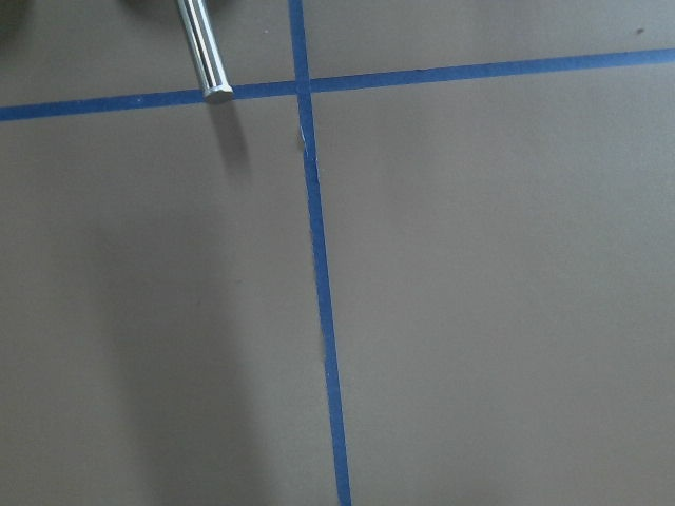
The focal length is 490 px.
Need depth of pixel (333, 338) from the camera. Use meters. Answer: Roughly 0.369 meters.
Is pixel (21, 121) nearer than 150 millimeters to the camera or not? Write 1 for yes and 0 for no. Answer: 0
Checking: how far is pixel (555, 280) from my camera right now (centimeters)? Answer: Roughly 37.6 centimeters.
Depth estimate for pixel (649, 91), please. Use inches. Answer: Roughly 14.6 inches.
